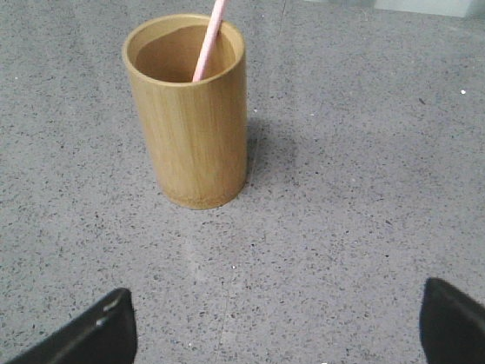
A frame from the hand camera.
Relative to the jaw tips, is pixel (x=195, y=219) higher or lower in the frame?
higher

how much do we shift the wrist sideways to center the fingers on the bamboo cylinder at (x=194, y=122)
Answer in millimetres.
left by 57 mm

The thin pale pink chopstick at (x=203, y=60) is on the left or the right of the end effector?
left

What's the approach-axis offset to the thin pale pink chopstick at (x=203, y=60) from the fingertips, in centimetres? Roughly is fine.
22 cm

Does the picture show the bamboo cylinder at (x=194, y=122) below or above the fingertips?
above

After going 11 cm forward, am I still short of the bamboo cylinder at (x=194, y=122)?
yes

